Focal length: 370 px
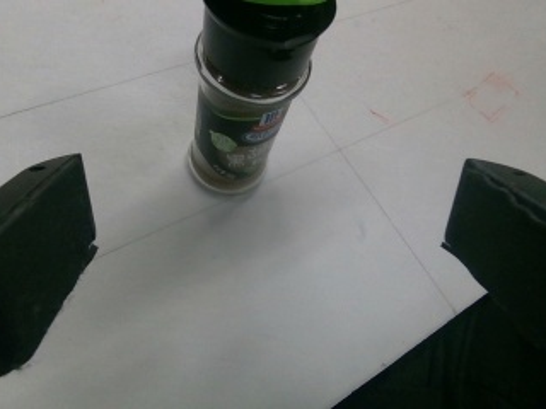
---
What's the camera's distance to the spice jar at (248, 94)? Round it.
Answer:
12 centimetres
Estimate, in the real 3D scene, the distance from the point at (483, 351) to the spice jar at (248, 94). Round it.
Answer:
17 centimetres
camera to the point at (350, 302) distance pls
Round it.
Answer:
18 centimetres
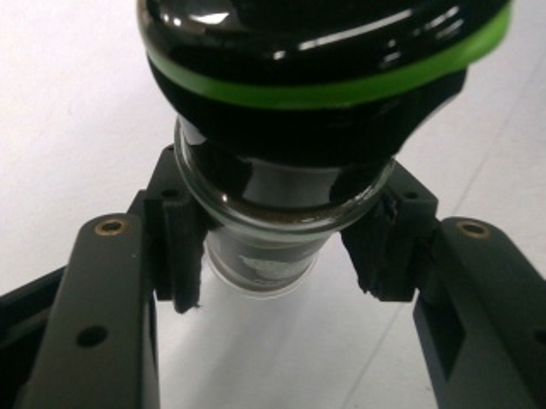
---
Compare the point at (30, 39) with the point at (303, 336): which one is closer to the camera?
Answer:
the point at (303, 336)
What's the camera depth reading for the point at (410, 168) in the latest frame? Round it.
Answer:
20 centimetres
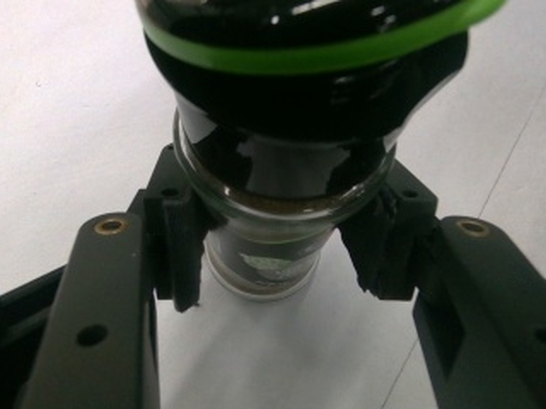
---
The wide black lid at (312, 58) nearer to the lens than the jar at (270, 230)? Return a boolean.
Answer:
true
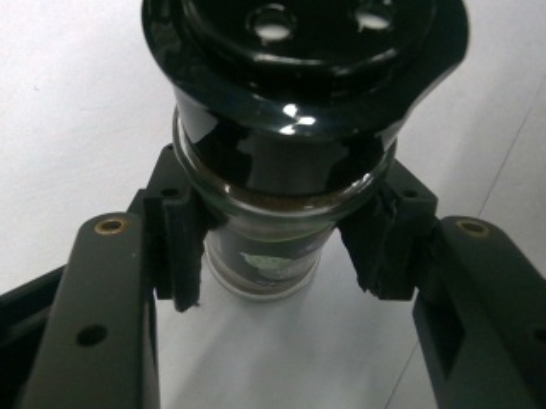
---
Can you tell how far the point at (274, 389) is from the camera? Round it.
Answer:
12 centimetres
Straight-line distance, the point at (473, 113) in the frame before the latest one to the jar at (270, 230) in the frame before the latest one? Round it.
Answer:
15 centimetres
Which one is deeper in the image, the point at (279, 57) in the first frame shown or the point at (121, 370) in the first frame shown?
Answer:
the point at (121, 370) in the first frame shown
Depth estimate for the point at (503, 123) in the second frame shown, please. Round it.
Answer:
22 centimetres
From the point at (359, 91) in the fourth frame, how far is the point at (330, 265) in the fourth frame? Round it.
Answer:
11 centimetres
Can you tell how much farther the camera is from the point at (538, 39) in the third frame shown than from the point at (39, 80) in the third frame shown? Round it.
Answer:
4 centimetres
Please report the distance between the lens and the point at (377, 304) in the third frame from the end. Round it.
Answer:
17 centimetres
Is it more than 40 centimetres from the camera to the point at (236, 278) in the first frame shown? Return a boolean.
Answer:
false
